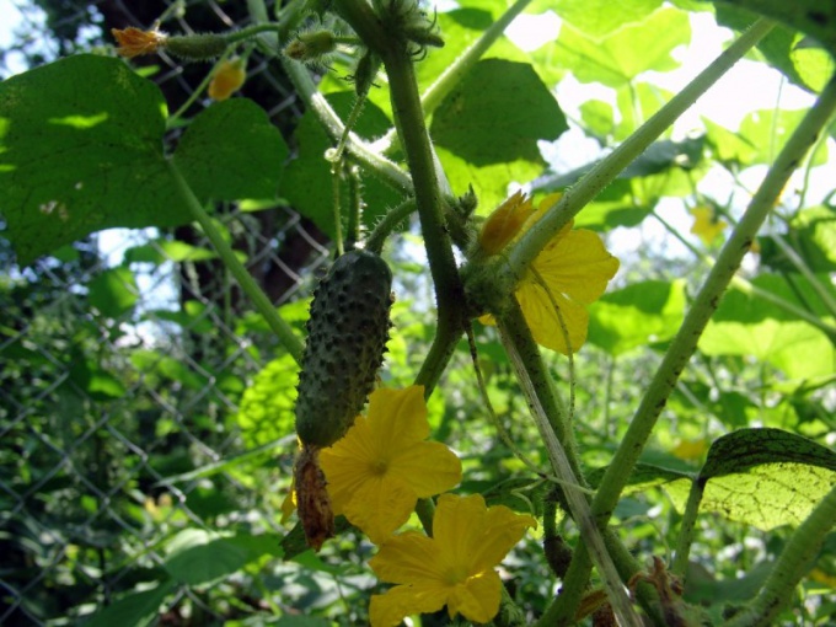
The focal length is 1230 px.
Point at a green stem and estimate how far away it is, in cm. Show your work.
Pixel: (622, 156)
Endpoints: (499, 282), (770, 21)
Apparent span = √((770 − 499)² + (282 − 21)²) = 376 px
Real span ≈ 11.2 cm
Depth = focal length × real span / apparent span = 1230 × 11.2 / 376 = 36.6 cm
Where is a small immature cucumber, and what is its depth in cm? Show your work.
Pixel: (343, 346)
Endpoints: (319, 446), (368, 252)
Apparent span = √((368 − 319)² + (446 − 252)²) = 200 px
Real span ≈ 5.9 cm
Depth = focal length × real span / apparent span = 1230 × 5.9 / 200 = 36.3 cm
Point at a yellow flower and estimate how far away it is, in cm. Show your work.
Pixel: (563, 285)
Endpoints: (546, 347), (578, 229)
Apparent span = √((578 − 546)² + (347 − 229)²) = 122 px
Real span ≈ 4.0 cm
Depth = focal length × real span / apparent span = 1230 × 4.0 / 122 = 40.3 cm
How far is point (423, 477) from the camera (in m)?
0.369
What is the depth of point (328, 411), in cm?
34.3
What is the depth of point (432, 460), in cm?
37.0
